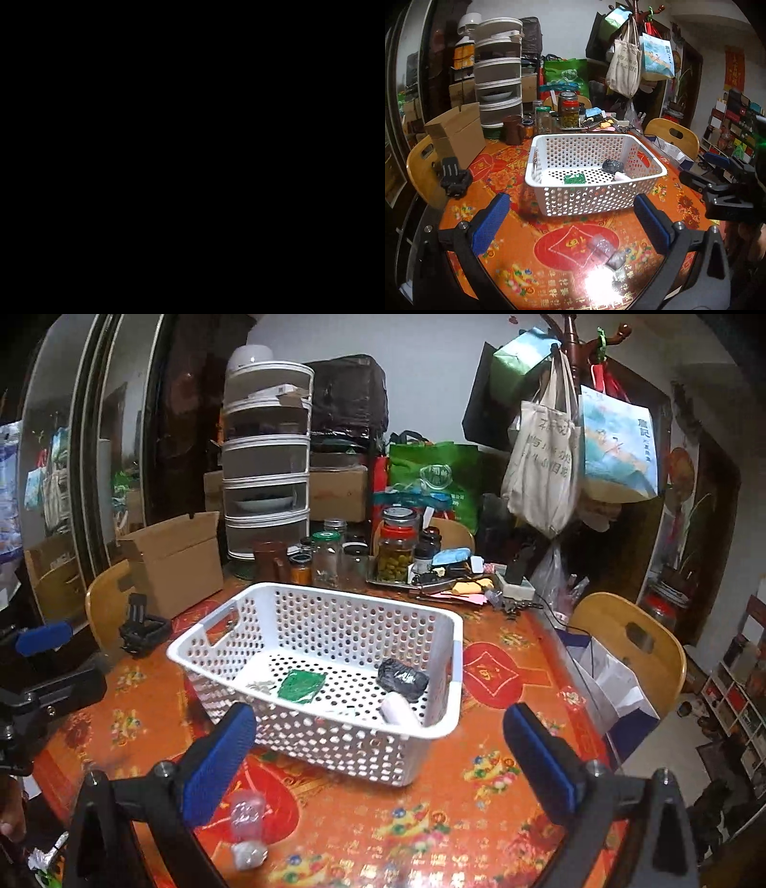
### Compute the norm of the vector from the green packet near (575, 178) to the black clamp near (454, 176).
About 364 mm, straight-line.

### Quick one: depth of the green packet near (575, 178)?
Close to 419 mm.

### Q: distance between the white perforated basket near (594, 200) and the cardboard box near (456, 133)?
approx 459 mm

### How far away from the viewer does the brown mug near (512, 130) sit?
That's 574 mm.

